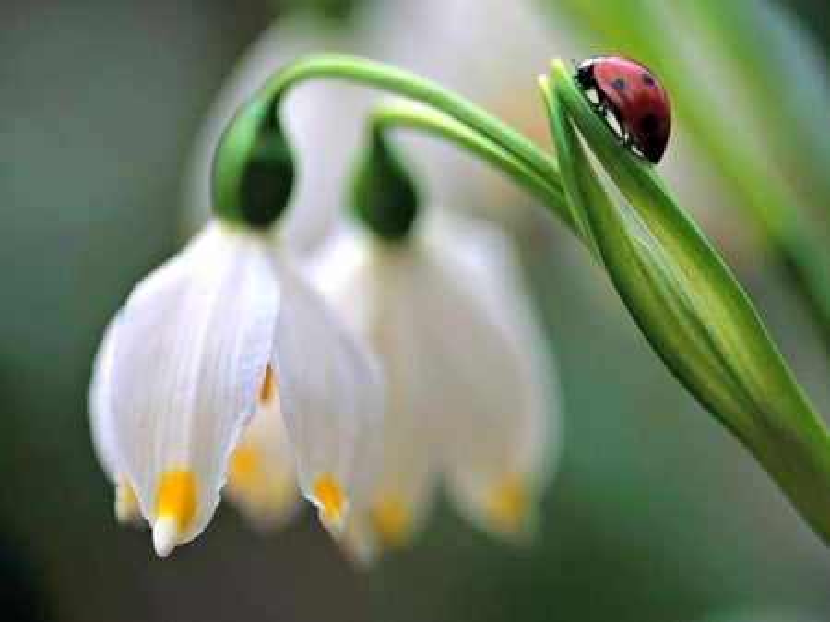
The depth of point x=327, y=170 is 8.0 inches.
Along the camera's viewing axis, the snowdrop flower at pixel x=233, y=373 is 5.8 inches out.
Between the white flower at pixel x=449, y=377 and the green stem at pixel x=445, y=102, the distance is 1.5 inches.
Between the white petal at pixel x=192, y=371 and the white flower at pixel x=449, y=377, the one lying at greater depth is the white flower.
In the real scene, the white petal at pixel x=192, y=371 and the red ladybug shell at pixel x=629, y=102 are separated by 1.1 inches, point to point.
